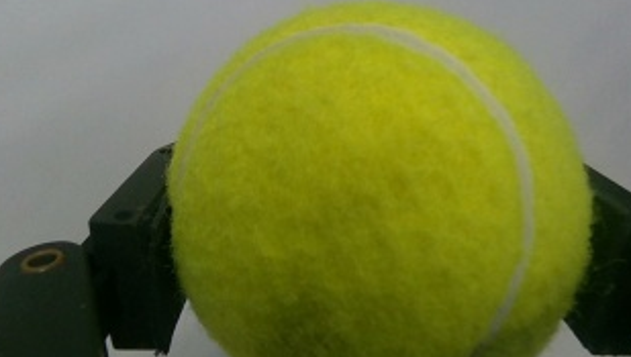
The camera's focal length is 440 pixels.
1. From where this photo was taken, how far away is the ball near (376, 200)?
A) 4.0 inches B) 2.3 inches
B
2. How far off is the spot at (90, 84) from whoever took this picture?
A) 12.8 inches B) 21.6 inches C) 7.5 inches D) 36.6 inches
C
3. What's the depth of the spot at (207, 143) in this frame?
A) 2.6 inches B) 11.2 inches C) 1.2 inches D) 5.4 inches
A
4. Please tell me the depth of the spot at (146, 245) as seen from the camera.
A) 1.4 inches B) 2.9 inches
B
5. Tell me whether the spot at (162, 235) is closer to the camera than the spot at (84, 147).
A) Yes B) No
A
